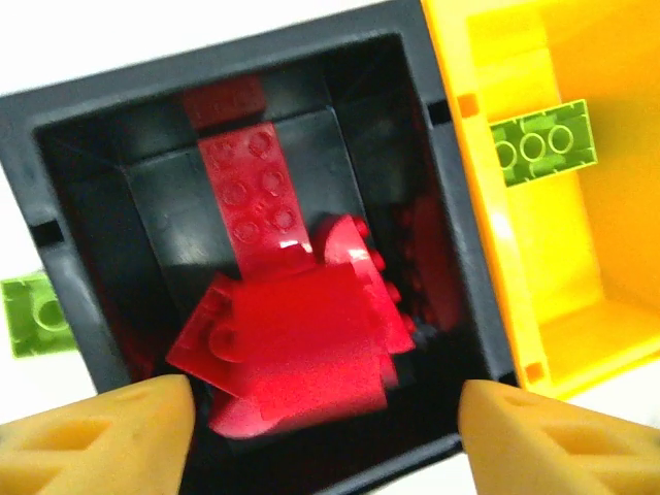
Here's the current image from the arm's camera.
(1) When the green lego @ [541, 144] is spotted before the blurred red lego @ [299, 362] during a straight side-to-side glance across the photo, toward which side, right or left, is the glance moving?
[a] left
[b] right
Solution: a
(2) Pushing the green lego @ [541, 144] over toward the blurred red lego @ [299, 362]: right or left, camera view?
[a] left
[b] right
Solution: a
